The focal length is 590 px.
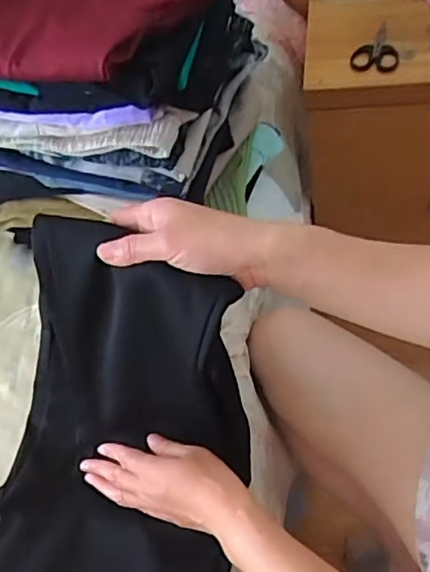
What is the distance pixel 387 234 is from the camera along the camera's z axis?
106.4cm

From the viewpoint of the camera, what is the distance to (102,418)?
1.877 feet

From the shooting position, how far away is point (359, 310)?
0.478m

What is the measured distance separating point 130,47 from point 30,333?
0.348 meters

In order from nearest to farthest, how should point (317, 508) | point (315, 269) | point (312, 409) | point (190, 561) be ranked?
point (315, 269)
point (190, 561)
point (312, 409)
point (317, 508)

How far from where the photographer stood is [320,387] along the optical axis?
67.5 cm

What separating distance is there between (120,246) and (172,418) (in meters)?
0.167

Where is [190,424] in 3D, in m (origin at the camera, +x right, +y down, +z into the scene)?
(-0.023, 0.132, 0.547)

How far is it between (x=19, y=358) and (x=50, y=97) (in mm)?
291

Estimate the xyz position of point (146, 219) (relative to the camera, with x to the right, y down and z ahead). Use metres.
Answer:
(-0.052, -0.047, 0.497)

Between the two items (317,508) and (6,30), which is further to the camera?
(317,508)

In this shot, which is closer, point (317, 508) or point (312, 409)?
point (312, 409)

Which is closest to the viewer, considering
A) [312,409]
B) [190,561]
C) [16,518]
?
[190,561]

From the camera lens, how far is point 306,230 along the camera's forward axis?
1.525 feet

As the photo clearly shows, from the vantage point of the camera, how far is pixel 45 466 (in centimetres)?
59.6

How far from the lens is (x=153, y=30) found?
1.914ft

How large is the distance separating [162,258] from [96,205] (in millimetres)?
274

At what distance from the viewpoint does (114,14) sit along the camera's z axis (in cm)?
58.9

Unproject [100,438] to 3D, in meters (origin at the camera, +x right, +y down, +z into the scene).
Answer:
(-0.113, 0.154, 0.580)

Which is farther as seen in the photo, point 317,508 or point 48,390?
point 317,508

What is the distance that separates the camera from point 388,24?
3.056ft

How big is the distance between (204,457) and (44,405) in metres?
0.188

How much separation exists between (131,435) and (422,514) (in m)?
0.314
